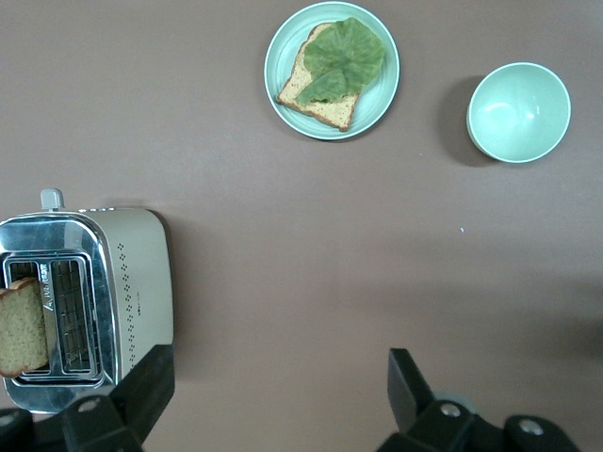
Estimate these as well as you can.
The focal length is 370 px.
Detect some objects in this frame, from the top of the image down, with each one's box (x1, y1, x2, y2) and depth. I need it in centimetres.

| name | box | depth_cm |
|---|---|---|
| mint green plate | [264, 2, 399, 140] | 54.9 |
| green lettuce leaf | [296, 18, 385, 105] | 53.2 |
| bread slice | [276, 23, 360, 132] | 54.3 |
| mint green bowl | [466, 62, 571, 163] | 53.7 |
| silver toaster | [0, 188, 173, 413] | 43.1 |
| bread slice | [0, 278, 48, 378] | 42.6 |

